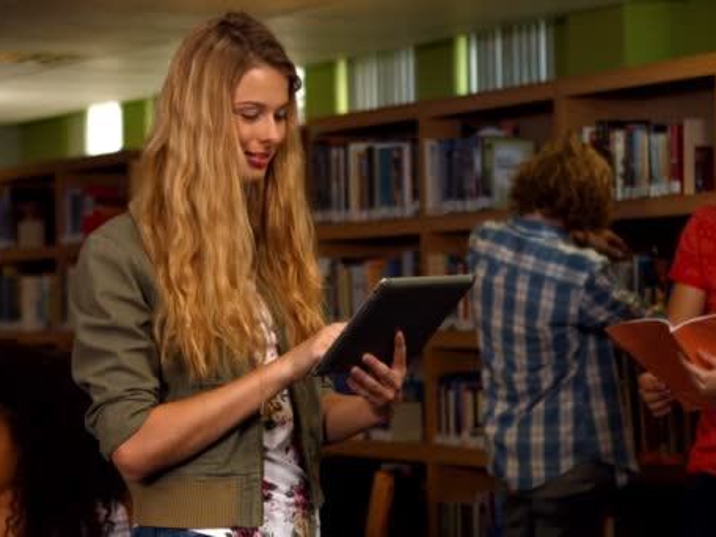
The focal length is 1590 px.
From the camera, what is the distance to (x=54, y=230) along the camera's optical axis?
9198 mm

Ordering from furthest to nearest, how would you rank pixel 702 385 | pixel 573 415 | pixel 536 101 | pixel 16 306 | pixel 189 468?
pixel 16 306, pixel 536 101, pixel 573 415, pixel 702 385, pixel 189 468

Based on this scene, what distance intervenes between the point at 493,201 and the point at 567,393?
158 centimetres

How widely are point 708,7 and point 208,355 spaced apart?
530 cm

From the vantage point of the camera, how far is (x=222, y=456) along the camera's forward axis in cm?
224

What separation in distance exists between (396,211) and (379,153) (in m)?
0.26

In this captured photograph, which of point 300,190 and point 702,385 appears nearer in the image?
point 300,190

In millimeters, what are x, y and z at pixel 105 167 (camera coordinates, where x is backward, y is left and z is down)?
(-8635, 1365, -549)

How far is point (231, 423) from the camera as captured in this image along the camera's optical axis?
216 centimetres

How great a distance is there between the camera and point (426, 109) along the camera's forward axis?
6.09 metres

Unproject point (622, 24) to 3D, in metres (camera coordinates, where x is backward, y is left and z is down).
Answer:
(-7.15, -1.19, -1.10)

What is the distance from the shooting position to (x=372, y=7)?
7.01 meters

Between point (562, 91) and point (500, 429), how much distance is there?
4.68 ft

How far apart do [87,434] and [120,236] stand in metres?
1.31

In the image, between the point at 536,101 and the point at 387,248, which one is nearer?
the point at 536,101

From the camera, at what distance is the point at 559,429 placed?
430cm

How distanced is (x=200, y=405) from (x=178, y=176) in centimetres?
33

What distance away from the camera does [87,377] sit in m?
2.22

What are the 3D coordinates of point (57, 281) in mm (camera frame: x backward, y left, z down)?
(-8829, 1664, 74)

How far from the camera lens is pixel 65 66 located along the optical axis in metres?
8.81

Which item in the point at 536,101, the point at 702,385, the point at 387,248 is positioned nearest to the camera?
the point at 702,385

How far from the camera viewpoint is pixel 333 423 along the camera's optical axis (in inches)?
98.0
